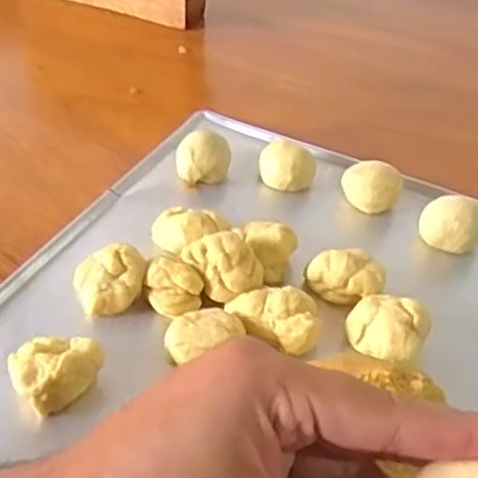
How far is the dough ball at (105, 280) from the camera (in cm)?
37.7
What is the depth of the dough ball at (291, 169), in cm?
46.2
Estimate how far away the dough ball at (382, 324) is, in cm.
36.2
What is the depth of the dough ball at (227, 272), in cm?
37.8
